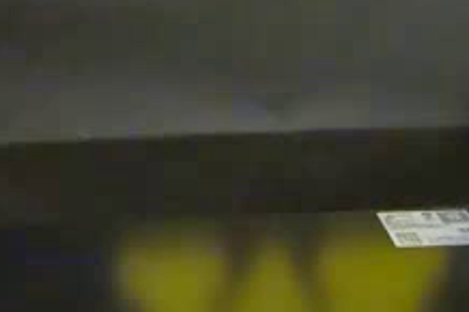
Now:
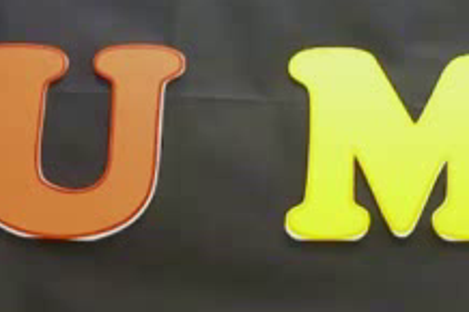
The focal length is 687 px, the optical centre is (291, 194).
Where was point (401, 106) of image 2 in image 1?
out of view
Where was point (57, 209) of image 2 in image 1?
out of view
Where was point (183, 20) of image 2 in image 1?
out of view
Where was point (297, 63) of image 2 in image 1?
out of view
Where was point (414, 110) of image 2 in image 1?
out of view
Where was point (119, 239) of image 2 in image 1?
out of view
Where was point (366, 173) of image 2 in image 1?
out of view
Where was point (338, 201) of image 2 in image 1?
out of view
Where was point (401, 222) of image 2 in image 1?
out of view
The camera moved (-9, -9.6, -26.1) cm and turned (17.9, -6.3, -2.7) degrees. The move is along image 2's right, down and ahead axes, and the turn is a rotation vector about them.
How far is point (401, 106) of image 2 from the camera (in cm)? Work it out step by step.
Match in image 1: out of view, so can't triangulate
Estimated depth ≈ 87.0 cm
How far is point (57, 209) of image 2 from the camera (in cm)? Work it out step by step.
Match in image 1: out of view, so can't triangulate
Estimated depth ≈ 81.4 cm
